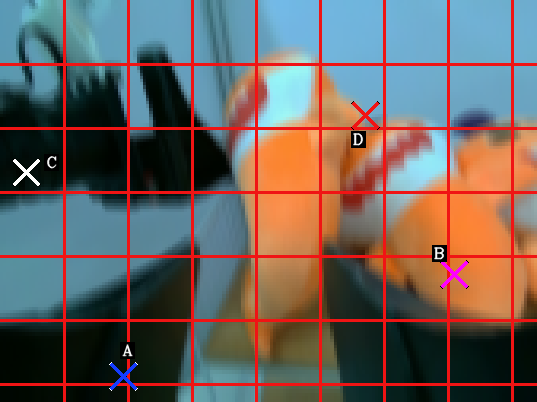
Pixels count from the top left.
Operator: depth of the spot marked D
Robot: 20.9 in
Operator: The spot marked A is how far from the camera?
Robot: 2.8 in
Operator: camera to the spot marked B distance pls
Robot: 6.8 in
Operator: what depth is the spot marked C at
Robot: 7.2 in
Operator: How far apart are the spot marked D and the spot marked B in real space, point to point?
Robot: 15.9 in
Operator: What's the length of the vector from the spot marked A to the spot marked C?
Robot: 6.4 in
